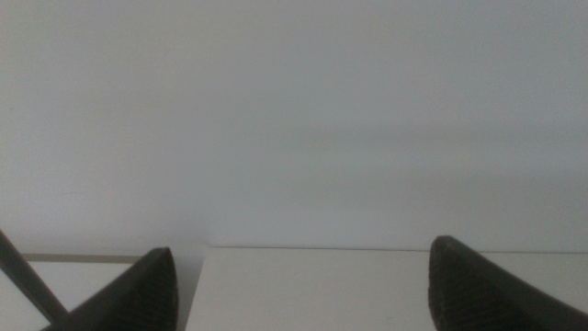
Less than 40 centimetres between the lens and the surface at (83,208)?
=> no
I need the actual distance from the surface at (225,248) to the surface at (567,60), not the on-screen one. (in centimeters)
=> 55.6 centimetres
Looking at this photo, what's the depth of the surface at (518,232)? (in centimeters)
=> 64.7 centimetres
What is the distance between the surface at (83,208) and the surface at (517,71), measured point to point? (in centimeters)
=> 64.0 centimetres
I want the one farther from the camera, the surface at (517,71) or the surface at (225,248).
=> the surface at (225,248)
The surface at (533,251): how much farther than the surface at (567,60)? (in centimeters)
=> 20.3 centimetres
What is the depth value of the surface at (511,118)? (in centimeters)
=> 51.8 centimetres
